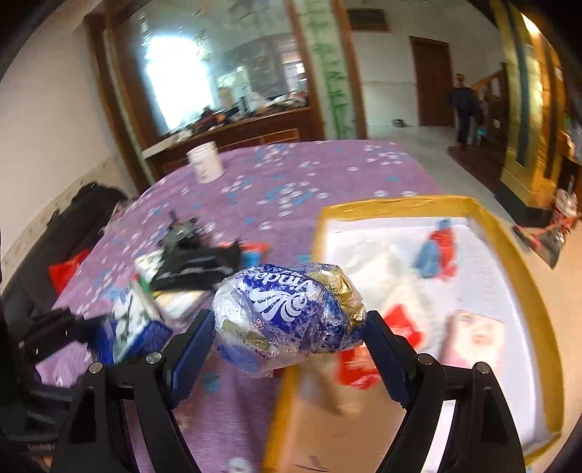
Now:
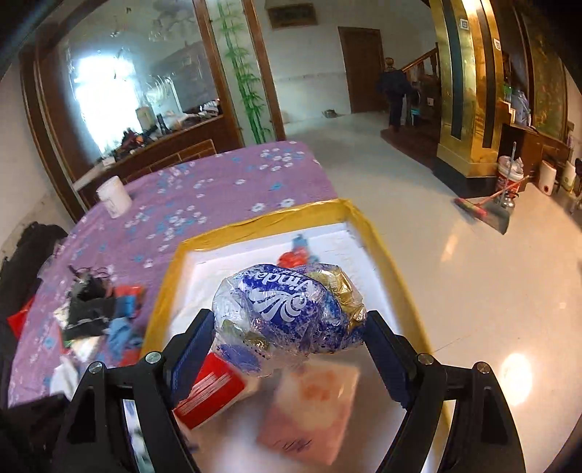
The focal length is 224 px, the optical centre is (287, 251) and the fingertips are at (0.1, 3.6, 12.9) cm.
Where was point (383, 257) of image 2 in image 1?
[512, 253]
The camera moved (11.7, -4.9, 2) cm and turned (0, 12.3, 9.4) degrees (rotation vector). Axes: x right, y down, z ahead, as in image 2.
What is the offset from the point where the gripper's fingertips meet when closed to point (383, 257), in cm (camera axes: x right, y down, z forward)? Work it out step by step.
Match in image 1: (512, 253)
Lens distortion: too large to triangulate
Estimated depth ~ 18.8 cm
Right of the camera ~ 8.7 cm
Down from the camera ~ 0.5 cm
Offset = (right, down, depth) - fingertips = (8.7, 0.5, 18.8) - (0.1, 3.6, 12.9) = (8.6, -3.1, 5.9) cm
Between the fingers? no
